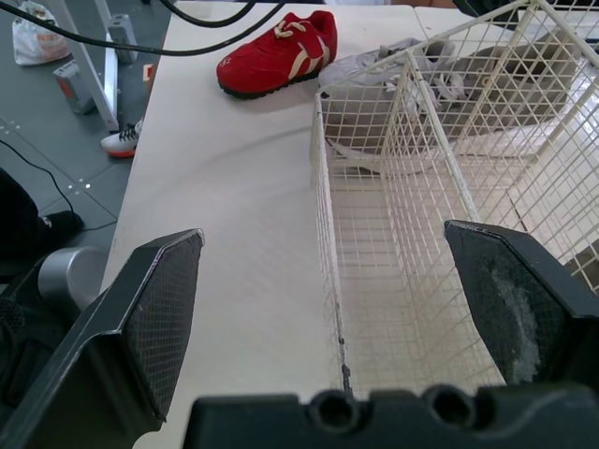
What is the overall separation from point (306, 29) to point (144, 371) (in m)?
0.443

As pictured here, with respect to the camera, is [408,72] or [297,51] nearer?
[408,72]

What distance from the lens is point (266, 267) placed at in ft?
1.035

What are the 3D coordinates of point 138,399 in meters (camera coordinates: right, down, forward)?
(-0.029, 0.032, 0.066)

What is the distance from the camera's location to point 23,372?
0.310 metres

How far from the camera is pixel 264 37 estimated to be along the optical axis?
1.463 ft

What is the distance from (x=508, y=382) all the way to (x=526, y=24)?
0.257m

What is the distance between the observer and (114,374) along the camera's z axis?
2.40 inches

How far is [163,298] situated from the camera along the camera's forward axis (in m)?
0.073

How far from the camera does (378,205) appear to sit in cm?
36.0

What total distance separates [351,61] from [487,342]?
0.422m

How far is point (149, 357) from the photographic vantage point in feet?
0.218

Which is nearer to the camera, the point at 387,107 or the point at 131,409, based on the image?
the point at 131,409

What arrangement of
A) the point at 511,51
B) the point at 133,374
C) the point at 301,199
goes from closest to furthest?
the point at 133,374
the point at 511,51
the point at 301,199

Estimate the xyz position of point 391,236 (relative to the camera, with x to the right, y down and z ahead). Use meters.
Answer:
(0.088, 0.011, 0.340)

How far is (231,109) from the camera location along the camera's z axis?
0.435 m

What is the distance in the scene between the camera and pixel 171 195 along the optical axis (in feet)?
1.174

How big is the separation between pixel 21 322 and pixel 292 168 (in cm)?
29.1

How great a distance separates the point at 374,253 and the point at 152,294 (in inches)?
10.92

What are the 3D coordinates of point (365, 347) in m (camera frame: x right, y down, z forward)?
(0.052, 0.095, 0.279)

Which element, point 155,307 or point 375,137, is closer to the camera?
point 155,307

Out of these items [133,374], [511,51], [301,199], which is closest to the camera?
[133,374]
